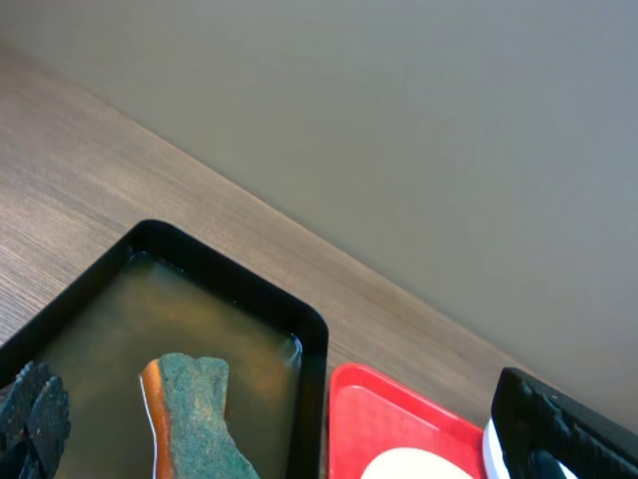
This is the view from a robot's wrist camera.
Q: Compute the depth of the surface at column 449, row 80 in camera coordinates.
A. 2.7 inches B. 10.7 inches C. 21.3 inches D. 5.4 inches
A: C
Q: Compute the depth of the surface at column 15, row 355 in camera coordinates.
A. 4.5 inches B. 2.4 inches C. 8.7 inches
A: C
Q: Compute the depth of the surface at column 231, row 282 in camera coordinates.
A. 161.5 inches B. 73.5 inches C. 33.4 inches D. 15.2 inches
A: D
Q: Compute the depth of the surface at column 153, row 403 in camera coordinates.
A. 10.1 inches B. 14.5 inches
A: A
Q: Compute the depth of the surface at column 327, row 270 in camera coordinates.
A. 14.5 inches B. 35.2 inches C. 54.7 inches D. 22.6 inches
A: D
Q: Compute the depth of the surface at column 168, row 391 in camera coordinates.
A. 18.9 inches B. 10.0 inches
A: B
